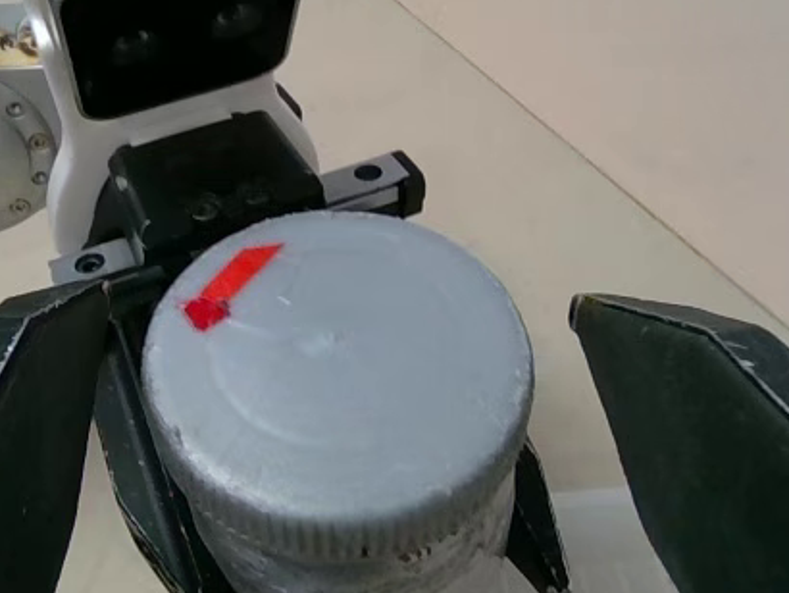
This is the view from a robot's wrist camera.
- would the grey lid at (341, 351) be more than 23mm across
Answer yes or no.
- yes
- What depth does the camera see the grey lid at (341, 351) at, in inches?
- around 3.6in
